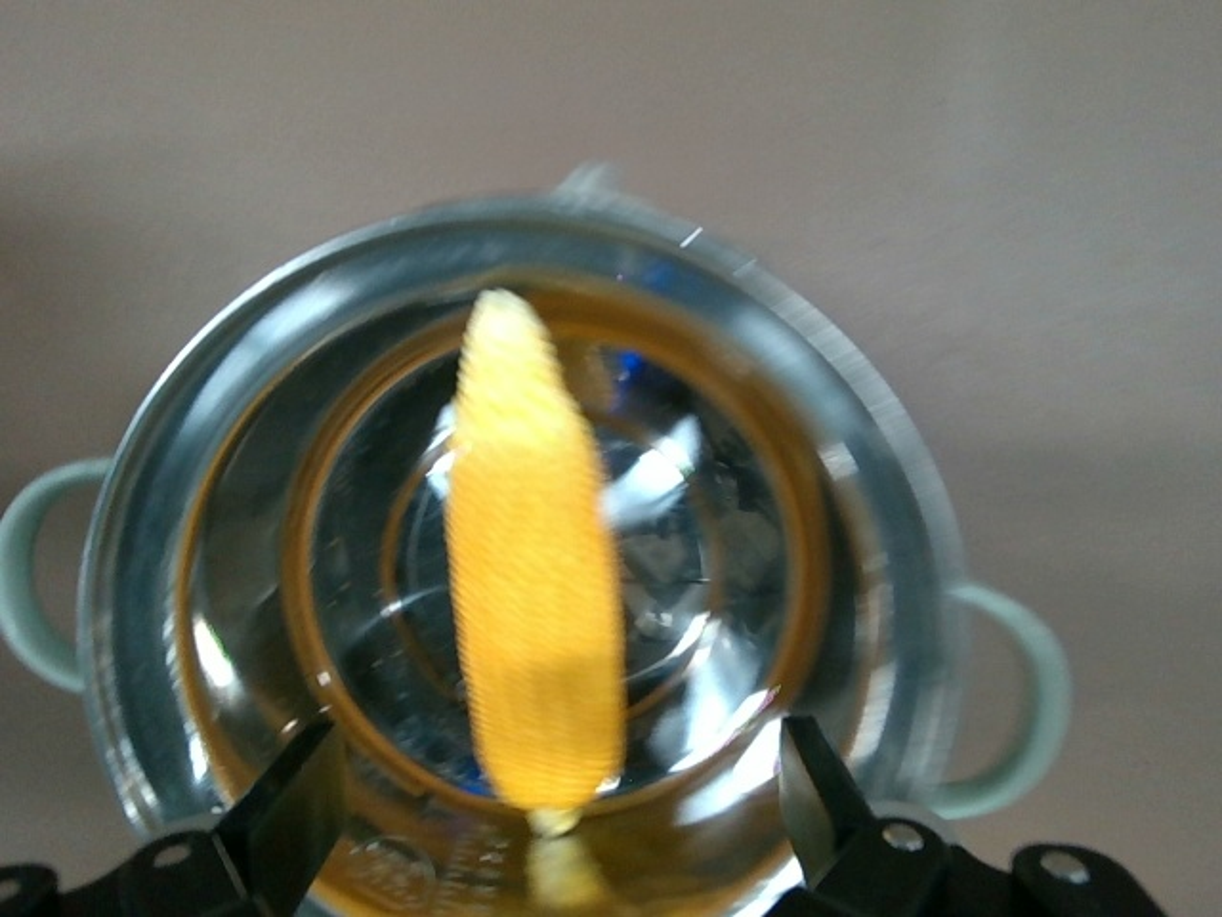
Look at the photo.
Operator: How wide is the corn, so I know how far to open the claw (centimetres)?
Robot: 4.6
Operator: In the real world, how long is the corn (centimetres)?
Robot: 16.3
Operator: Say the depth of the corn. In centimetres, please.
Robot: 20.2
